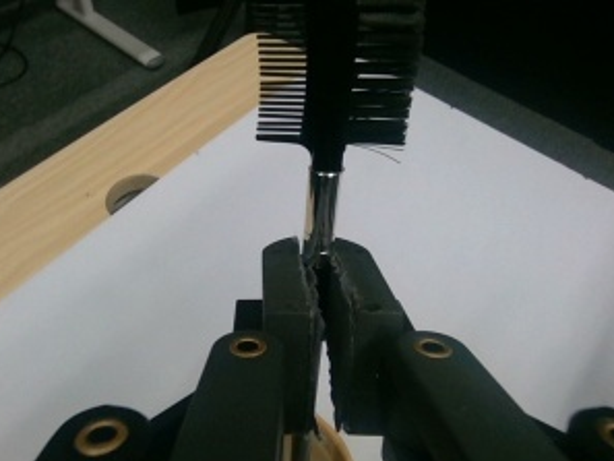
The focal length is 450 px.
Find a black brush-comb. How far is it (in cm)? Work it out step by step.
Pixel: (342, 46)
Edge pixels: (259, 132), (404, 132)
Apparent span = 404 - 259 = 145 px
Real span ~ 2.9 cm
Distance = focal length * real span / apparent span = 450 * 2.9 / 145 = 9.0 cm
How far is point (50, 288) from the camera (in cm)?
27.9
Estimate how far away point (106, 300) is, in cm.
27.8
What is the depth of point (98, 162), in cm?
36.2
